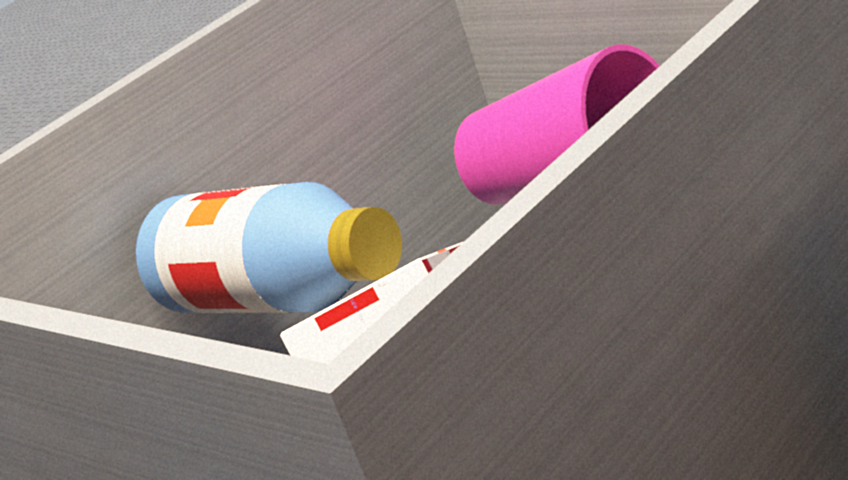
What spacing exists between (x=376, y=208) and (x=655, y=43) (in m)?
0.231

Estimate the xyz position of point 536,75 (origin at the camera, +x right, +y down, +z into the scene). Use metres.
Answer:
(0.064, -0.093, 0.803)

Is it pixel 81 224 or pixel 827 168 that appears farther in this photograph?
pixel 81 224

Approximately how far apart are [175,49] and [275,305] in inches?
5.94

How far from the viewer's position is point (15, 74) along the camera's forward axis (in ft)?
15.616

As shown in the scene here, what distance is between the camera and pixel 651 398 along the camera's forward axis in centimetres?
46.6

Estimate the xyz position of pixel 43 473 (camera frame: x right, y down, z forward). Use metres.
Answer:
(-0.138, 0.085, 0.512)

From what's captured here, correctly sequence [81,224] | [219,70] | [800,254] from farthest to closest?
1. [219,70]
2. [81,224]
3. [800,254]

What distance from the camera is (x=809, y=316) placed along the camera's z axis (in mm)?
543

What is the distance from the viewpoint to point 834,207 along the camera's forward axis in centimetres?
55.1

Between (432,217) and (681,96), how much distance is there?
0.358 meters

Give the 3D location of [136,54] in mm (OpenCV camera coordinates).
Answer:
(-916, -591, 4503)

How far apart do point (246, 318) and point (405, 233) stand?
122 millimetres

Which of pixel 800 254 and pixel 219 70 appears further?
pixel 219 70

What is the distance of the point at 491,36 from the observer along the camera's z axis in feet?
2.652

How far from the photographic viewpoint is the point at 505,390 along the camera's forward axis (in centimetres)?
40.8

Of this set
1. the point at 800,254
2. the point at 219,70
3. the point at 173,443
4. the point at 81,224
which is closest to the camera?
the point at 173,443

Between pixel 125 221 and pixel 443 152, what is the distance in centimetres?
22.2

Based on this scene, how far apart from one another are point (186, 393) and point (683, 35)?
404mm

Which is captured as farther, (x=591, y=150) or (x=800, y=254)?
(x=800, y=254)

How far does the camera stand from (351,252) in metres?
0.566

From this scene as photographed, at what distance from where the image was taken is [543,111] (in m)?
0.693

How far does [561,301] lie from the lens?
0.425 meters
